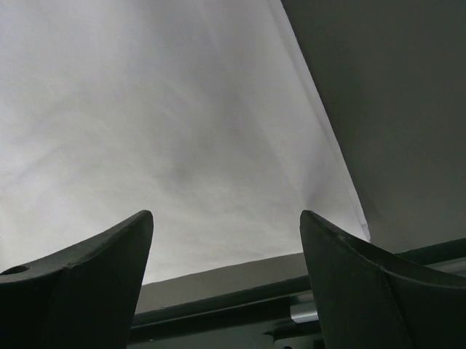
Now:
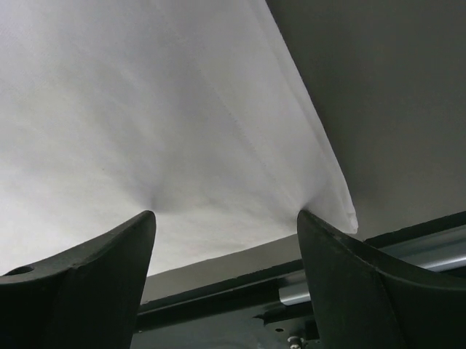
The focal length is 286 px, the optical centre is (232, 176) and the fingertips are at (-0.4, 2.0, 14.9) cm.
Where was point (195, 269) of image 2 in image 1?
[215, 275]
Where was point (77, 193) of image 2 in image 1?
[122, 193]
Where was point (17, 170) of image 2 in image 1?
[75, 169]
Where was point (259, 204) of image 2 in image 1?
[279, 215]
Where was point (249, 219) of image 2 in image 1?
[269, 228]
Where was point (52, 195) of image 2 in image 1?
[100, 194]
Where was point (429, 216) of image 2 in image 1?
[435, 240]
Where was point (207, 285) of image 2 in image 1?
[224, 294]
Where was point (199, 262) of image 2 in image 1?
[219, 268]
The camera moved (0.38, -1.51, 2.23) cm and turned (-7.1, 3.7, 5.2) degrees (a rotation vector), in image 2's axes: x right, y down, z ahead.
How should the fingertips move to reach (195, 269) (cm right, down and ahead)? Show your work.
Match in image 1: (215, 275)
Lens distortion: small
Without the rotation = (215, 275) rotated by (7.1, -3.7, -5.2) degrees = (205, 239)
Shift in y = 239 - 269 = -30 px
Pixels from centre = 239 - 176 = 63 px
Depth = (focal length · move down - pixels from centre · move ahead) / shift = (286 · (-1.51) - 63 · 2.23) / (-30) = (-431.86 - 140.49) / (-30) = -572.35 / (-30) = 19.1 cm
Right of the camera = (x - centre x) · depth / focal length = (195 - 232) · 19.1 / 286 = -2.5 cm
Down from the camera = (y - centre y) · depth / focal length = (269 - 176) · 19.1 / 286 = 6.2 cm
From the fingertips = (right, down, depth) - fingertips = (-2.5, 6.2, 19.1) - (-0.4, 2.0, 14.9) = (-2.1, 4.2, 4.2) cm
Would closing now pinch that exact spot? no
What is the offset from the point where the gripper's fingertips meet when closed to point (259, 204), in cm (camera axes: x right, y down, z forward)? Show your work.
Match in image 1: (279, 215)
Lens distortion: small
Without the rotation = (279, 215) rotated by (7.1, -3.7, -5.2) degrees = (262, 176)
Shift in y = 176 - 204 = -28 px
Pixels from centre = 176 - 176 = 0 px
Depth = (focal length · move down - pixels from centre · move ahead) / shift = (286 · (-1.51) - 0 · 2.23) / (-28) = (-431.86 - 0) / (-28) = -431.86 / (-28) = 15.4 cm
Right of the camera = (x - centre x) · depth / focal length = (259 - 232) · 15.4 / 286 = 1.5 cm
Down from the camera = (y - centre y) · depth / focal length = (204 - 176) · 15.4 / 286 = 1.5 cm
From the fingertips = (right, down, depth) - fingertips = (1.5, 1.5, 15.4) - (-0.4, 2.0, 14.9) = (1.9, -0.5, 0.5) cm
Would closing now pinch that exact spot? maybe
